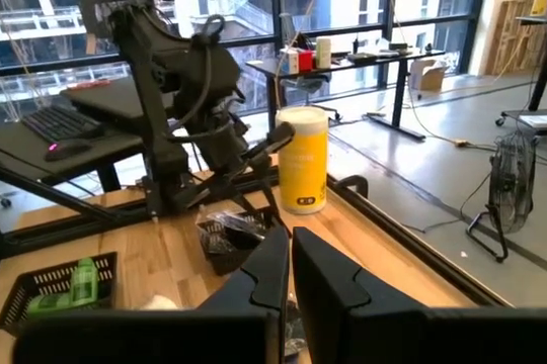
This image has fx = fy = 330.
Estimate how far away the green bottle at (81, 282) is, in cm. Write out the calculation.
Physical span ≈ 3.9 cm
Opposite edges: (71, 282), (97, 282)
Apparent span = 97 − 71 = 26 px
Depth = focal length × physical span / apparent span = 330 × 3.9 / 26 = 49.5 cm
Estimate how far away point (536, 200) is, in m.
2.138
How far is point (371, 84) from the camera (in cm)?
437.2
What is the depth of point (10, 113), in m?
3.101
